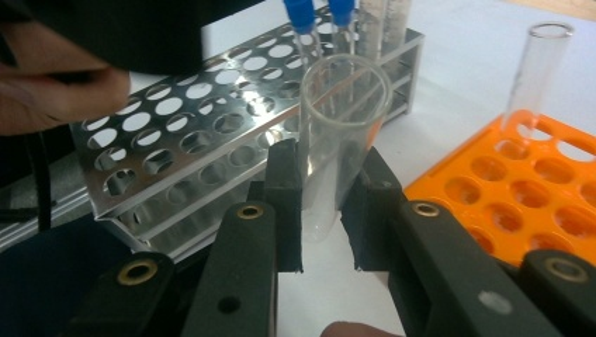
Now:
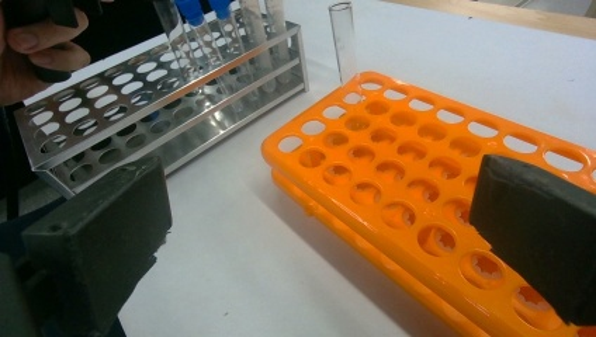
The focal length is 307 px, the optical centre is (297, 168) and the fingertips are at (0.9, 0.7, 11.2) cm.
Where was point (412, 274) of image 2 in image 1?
out of view
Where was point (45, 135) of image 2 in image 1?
[110, 163]
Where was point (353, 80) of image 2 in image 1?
[508, 121]
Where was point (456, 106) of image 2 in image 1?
out of view
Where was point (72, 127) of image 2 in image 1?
[142, 157]
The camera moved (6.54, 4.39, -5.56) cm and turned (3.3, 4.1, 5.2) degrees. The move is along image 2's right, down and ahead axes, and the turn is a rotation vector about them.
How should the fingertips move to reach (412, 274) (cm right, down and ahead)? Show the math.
Same point in image 1: out of view, so can't triangulate
Estimated depth: about 14.8 cm
Right of the camera = (x - centre x) * depth / focal length = (412 - 297) * 14.8 / 307 = 5.5 cm
Down from the camera = (y - centre y) * depth / focal length = (274 - 168) * 14.8 / 307 = 5.1 cm
From the fingertips = (right, down, depth) - fingertips = (5.5, 5.1, 14.8) - (0.9, 0.7, 11.2) = (4.6, 4.4, 3.6) cm
Is that point where the fingertips would close? no
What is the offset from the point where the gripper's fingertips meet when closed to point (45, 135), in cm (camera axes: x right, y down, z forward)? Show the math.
Same point in image 1: (110, 163)
Lens distortion: small
With the camera's turn undone = (110, 163) rotated by (-3.3, -4.1, -5.2) degrees = (79, 200)
Shift in y = 200 - 135 = 65 px
Pixels from centre = 200 - 168 = 32 px
Depth = (focal length * move down - pixels from centre * move ahead) / shift = (307 * 4.39 - 32 * (-5.56)) / 65 = (1347.73 - (-177.92)) / 65 = 1525.65 / 65 = 23.5 cm
Right of the camera: about -19.5 cm
Down from the camera: about -2.5 cm
From the fingertips = (right, down, depth) - fingertips = (-19.5, -2.5, 23.5) - (0.9, 0.7, 11.2) = (-20.4, -3.2, 12.3) cm
Is that point where the fingertips would close? no
